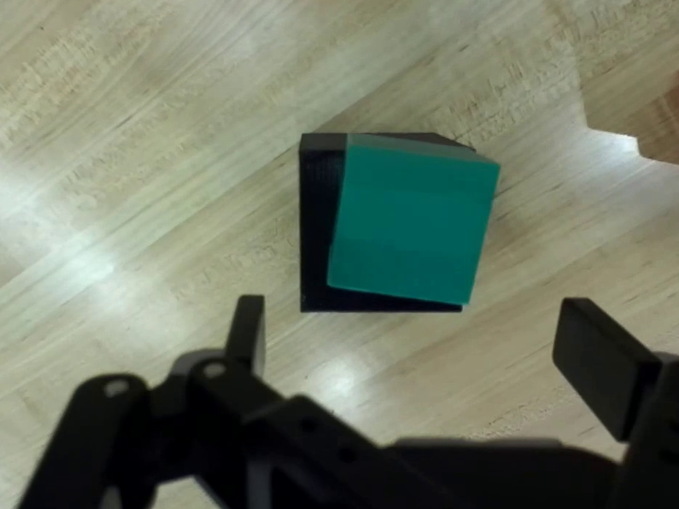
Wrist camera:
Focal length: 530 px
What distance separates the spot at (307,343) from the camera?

30.1 cm

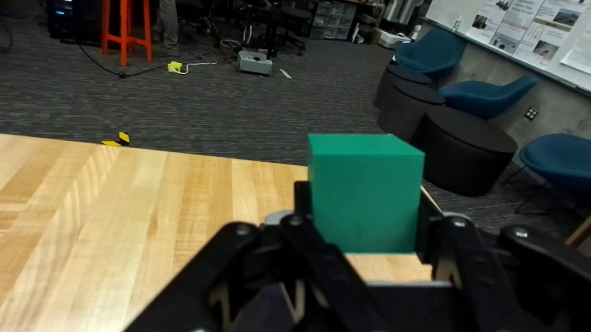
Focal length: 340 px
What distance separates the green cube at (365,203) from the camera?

14.0 cm

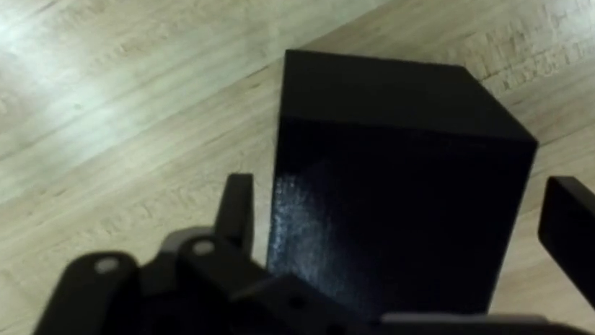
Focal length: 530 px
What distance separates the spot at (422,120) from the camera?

13.6 cm

